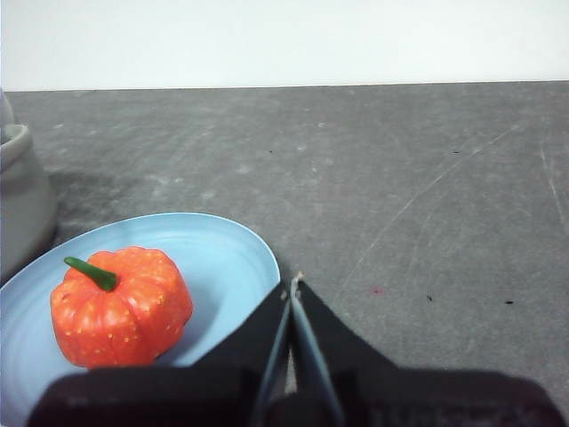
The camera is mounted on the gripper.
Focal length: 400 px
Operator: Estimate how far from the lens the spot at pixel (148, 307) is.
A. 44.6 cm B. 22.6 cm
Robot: B
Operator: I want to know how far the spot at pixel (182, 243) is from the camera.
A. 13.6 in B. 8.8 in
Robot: A
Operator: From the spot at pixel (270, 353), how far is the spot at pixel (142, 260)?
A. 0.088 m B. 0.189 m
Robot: B
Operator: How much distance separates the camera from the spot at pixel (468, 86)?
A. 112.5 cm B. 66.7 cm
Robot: B
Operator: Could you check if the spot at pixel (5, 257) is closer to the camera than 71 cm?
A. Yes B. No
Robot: A
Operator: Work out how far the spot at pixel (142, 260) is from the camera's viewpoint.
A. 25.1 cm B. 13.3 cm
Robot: A
